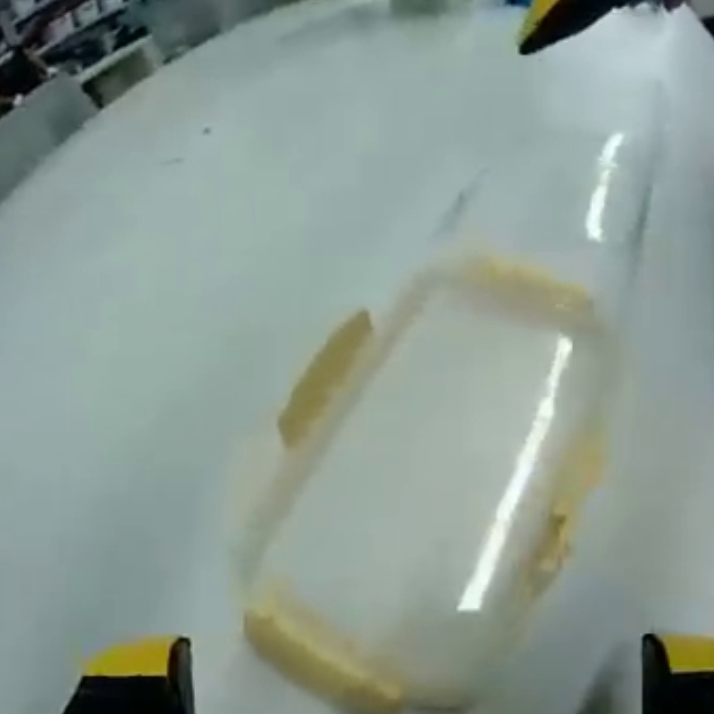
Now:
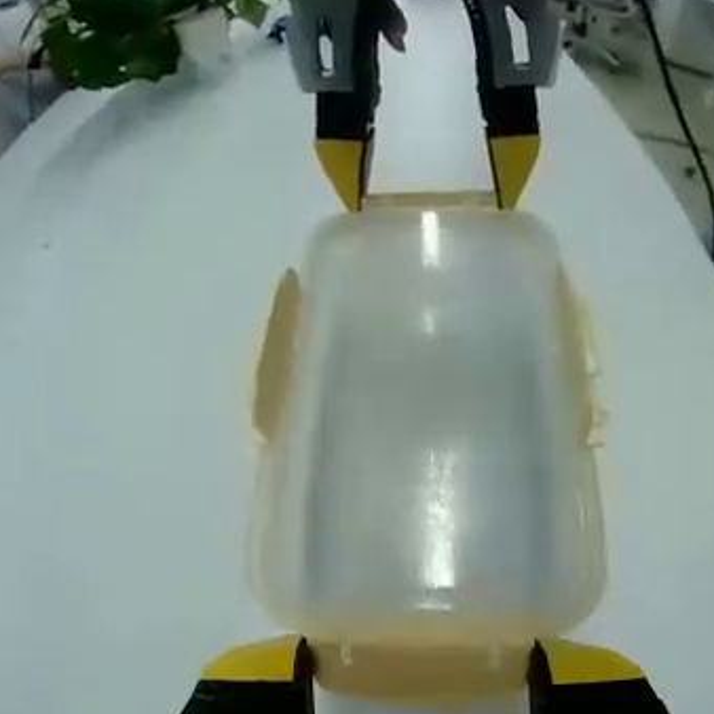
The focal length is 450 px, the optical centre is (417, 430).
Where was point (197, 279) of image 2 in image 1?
[428, 86]
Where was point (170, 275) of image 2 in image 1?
[407, 82]
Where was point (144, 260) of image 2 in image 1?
[388, 75]
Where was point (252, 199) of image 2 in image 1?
[477, 65]
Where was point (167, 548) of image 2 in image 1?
[356, 175]
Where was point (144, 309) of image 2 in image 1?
[383, 91]
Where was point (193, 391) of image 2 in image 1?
[410, 122]
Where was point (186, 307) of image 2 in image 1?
[417, 94]
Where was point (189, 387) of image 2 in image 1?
[408, 120]
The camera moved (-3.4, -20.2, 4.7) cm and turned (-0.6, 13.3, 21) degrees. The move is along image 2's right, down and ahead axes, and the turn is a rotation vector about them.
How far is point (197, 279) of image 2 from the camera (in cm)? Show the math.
Same point in image 1: (428, 86)
Lens distortion: too large to triangulate
Depth ≈ 27.1 cm
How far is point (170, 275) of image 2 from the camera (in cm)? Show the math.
Same point in image 1: (407, 82)
Lens distortion: too large to triangulate
Depth ≈ 27.6 cm
